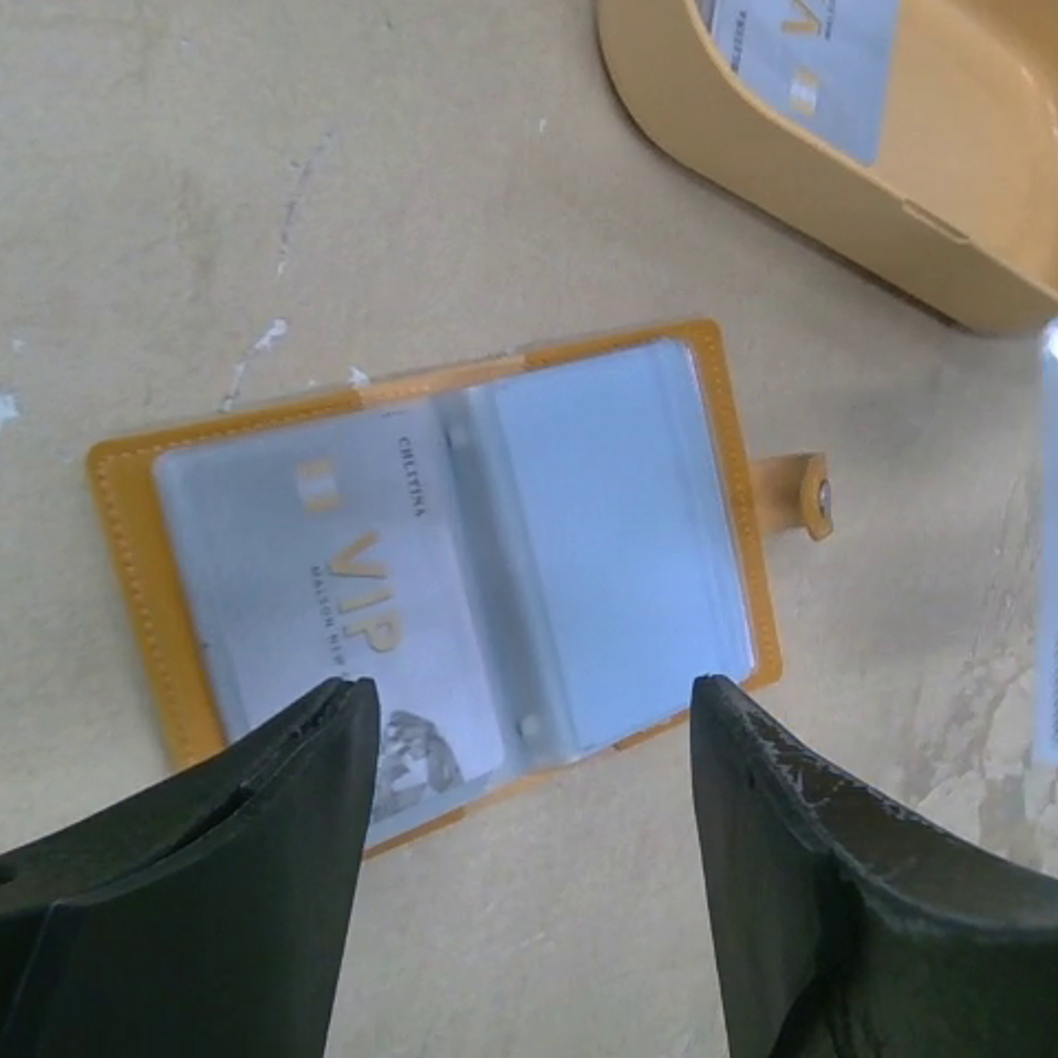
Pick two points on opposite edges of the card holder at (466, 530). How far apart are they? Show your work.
True size ≈ 17.3 cm
Opposite edges: (147, 667), (828, 509)
Size in the image = √((828 - 147)² + (667 - 509)²) = 699 px
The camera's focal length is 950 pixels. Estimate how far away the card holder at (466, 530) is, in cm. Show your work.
Distance from the camera = focal length · true size / size in the image = 950 · 17.3 / 699 = 23.5 cm
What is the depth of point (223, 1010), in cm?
8.2
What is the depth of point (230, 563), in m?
0.192
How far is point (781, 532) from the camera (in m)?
0.274
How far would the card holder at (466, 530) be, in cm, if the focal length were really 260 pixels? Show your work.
Distance from the camera = focal length · true size / size in the image = 260 · 17.3 / 699 = 6.4 cm
